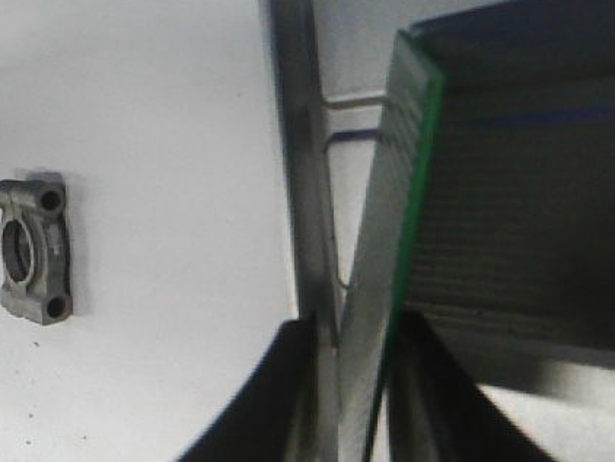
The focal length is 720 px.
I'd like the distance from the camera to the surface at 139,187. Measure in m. Approx. 0.238 metres.
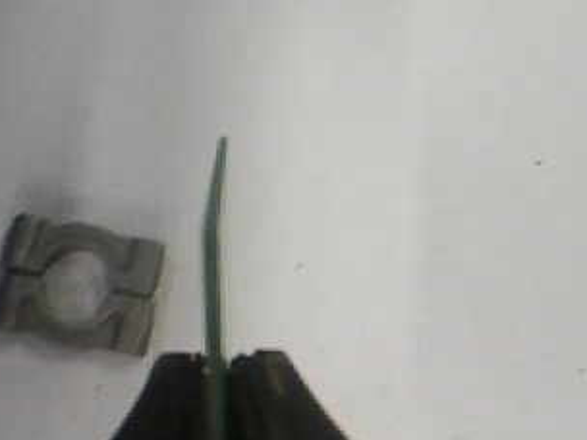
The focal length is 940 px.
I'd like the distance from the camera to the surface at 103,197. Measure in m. Approx. 0.328 metres.
